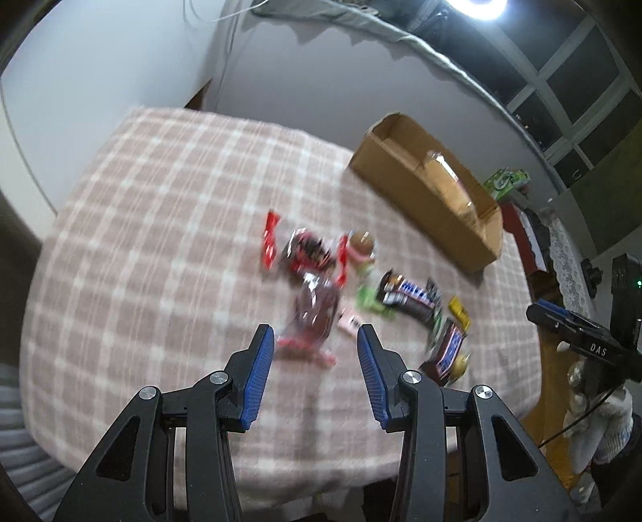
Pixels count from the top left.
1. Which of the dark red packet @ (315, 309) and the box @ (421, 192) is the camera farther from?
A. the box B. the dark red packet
A
